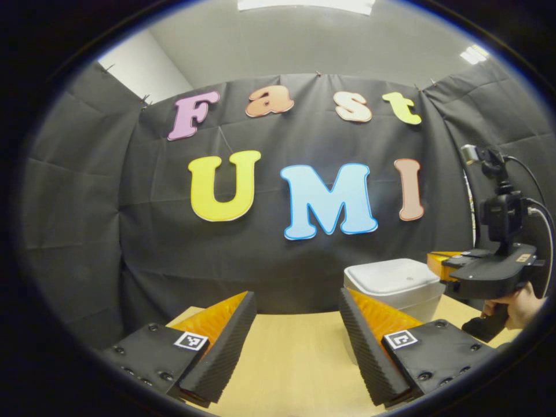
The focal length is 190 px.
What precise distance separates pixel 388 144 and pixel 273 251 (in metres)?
0.80

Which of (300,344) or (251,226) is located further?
(251,226)

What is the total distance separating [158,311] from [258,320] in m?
0.65

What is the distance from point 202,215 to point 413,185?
3.322 feet

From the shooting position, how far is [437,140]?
2.362 feet

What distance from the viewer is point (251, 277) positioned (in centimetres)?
72.7

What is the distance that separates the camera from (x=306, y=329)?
55.5cm

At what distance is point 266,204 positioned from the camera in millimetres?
760

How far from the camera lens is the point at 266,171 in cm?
78.3

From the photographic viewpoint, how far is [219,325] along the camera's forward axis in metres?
0.09

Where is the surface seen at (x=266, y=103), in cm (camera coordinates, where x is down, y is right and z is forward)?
(-63.8, -7.6, 85.1)

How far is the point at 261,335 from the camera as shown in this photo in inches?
20.83

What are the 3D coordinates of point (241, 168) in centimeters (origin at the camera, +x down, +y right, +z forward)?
(-19.8, -16.3, 78.9)

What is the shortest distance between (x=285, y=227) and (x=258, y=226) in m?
0.11

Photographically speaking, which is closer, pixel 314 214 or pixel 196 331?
pixel 196 331

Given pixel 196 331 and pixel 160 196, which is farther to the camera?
pixel 160 196

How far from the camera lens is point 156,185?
828 mm

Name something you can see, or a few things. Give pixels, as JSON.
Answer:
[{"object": "white desktop garbage bin", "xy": [395, 284]}, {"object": "light wooden table", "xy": [296, 359]}, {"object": "cable", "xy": [543, 215]}]
